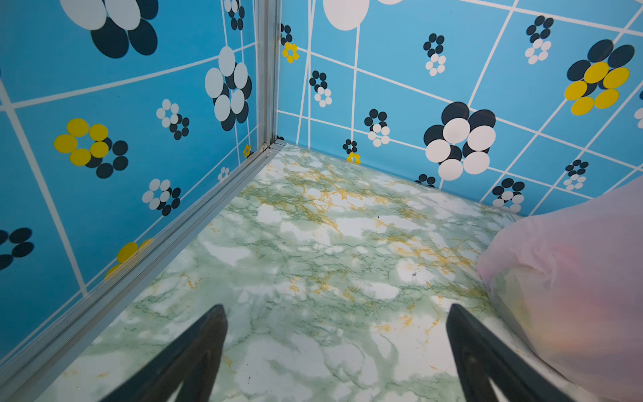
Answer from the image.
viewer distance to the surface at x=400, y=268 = 34.6 centimeters
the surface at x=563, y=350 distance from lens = 24.2 centimeters
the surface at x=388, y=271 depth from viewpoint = 33.8 centimeters
